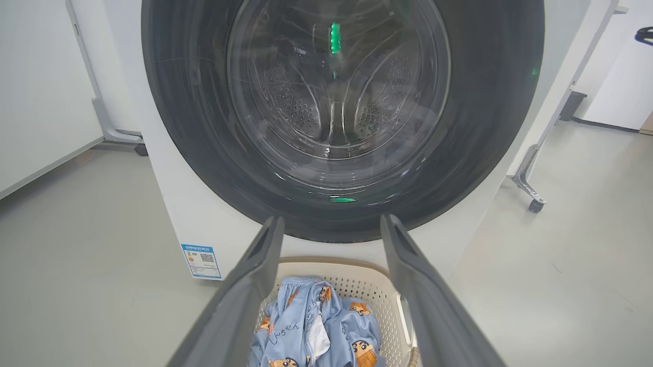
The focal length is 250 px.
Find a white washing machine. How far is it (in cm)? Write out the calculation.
Location: (332, 110)
Edge pixels: (145, 139), (522, 139)
Size in pixels = 522 − 145 = 377 px
True size ≈ 56.3 cm
Distance = focal length × true size / size in pixels = 250 × 56.3 / 377 = 37.3 cm
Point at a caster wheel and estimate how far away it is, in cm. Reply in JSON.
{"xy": [536, 205], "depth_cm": 103.5}
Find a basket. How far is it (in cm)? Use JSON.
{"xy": [359, 279], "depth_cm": 50.4}
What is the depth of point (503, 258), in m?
0.793
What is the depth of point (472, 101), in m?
0.324
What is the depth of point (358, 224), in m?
0.418
